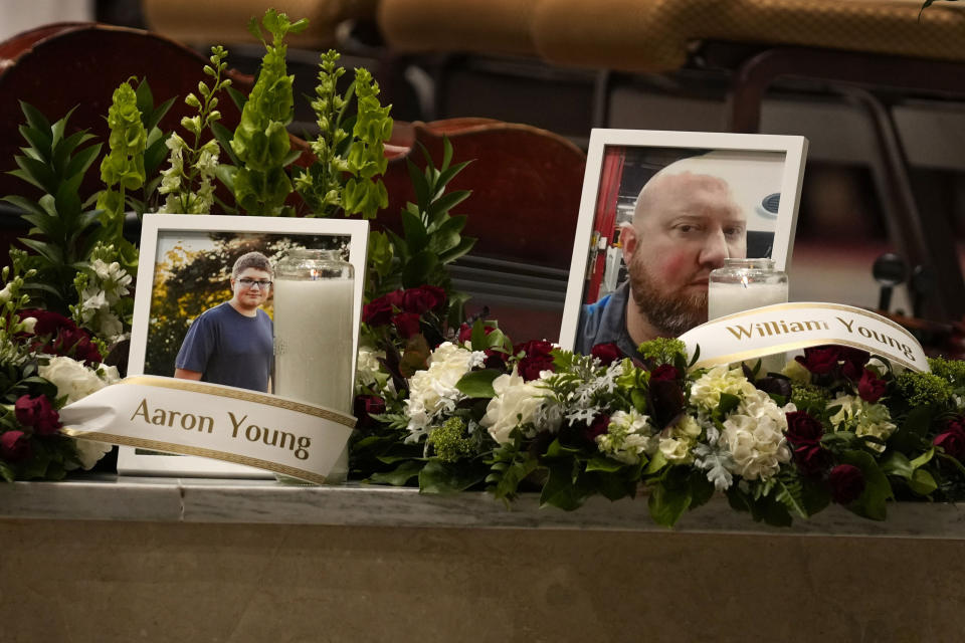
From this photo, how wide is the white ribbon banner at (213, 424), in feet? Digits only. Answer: 0.2
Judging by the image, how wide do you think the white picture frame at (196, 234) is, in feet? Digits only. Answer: 0.8
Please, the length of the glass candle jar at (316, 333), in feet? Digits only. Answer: 0.7
